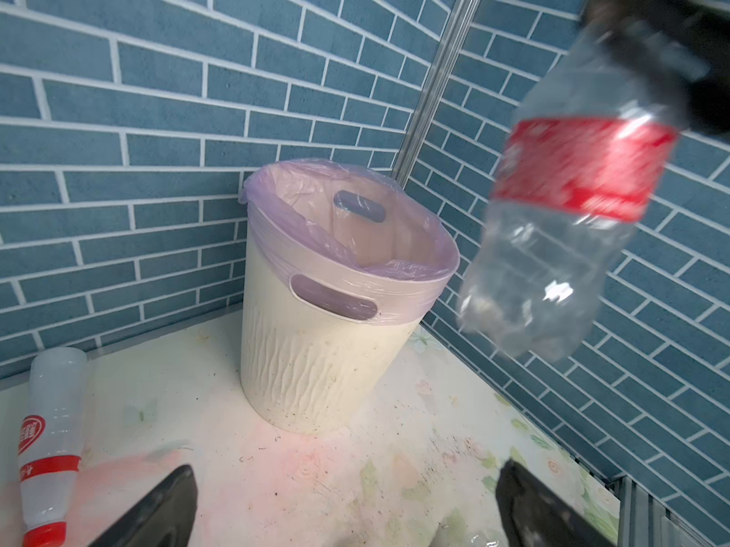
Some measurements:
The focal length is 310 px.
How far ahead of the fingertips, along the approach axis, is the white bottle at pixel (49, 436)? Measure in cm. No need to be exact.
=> 17 cm or so.
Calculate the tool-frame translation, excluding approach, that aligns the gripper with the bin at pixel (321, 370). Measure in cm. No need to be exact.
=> Move the gripper 3 cm to the left and 15 cm down.
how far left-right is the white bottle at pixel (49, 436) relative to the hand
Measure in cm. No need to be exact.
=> My estimate is 32 cm to the left.
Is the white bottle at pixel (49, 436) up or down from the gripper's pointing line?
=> Move the gripper down.
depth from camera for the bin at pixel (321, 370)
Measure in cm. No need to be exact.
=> 36 cm.
